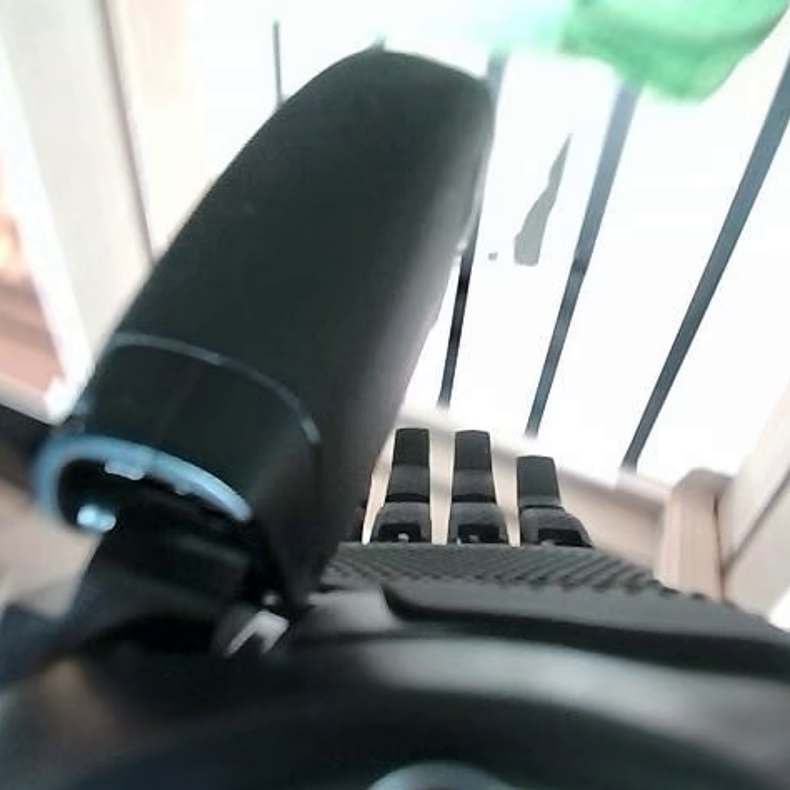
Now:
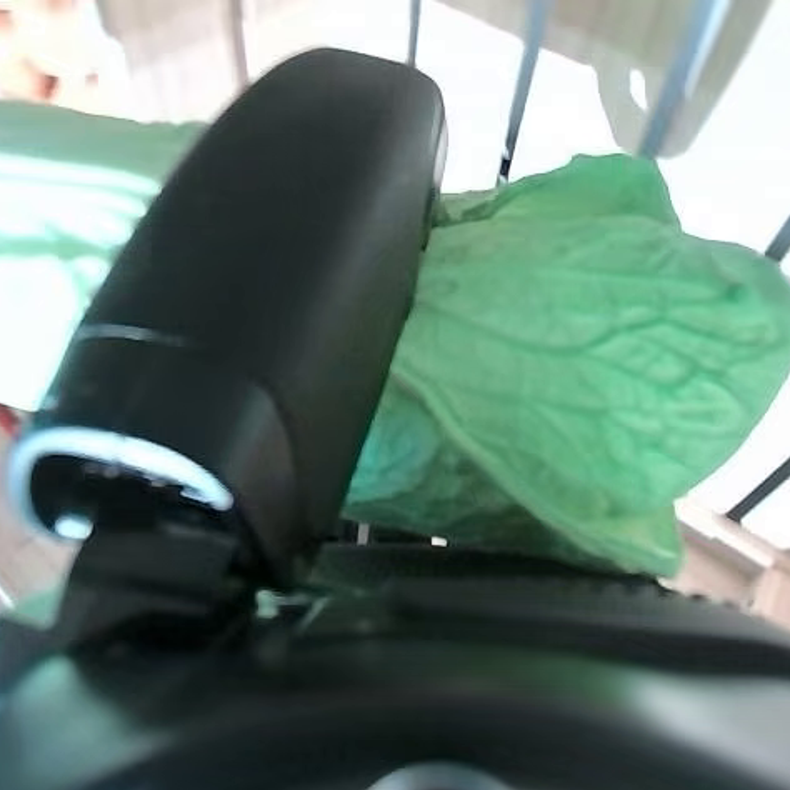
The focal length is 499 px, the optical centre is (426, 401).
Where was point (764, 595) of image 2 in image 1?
[670, 524]
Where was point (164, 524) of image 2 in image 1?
on the gripper
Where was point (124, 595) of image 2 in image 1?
on the gripper
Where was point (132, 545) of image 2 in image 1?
on the gripper
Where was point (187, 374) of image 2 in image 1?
on the gripper
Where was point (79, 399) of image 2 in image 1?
on the gripper
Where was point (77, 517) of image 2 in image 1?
on the gripper
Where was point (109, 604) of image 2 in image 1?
on the gripper
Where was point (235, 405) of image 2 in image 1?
on the gripper
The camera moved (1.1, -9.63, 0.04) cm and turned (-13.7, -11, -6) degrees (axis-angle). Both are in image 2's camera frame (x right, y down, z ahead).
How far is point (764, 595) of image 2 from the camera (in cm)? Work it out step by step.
In image 1: (670, 524)
Lens distortion: small
Corrected for the turn = (670, 524) rotated by (13.7, 11, 6) degrees = (780, 441)
Shift in y = 441 - 595 = -154 px
Pixels from centre = 441 - 401 = 40 px
Depth = (focal length * move down - pixels from centre * move ahead) / shift = (499 * (-9.63) - 40 * 0.04) / (-154) = (-4805.37 - 1.6) / (-154) = -4806.97 / (-154) = 31.2 cm
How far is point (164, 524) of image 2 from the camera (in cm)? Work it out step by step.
In image 1: it moves with the camera, so can't triangulate
Estimated depth ~ 5.3 cm
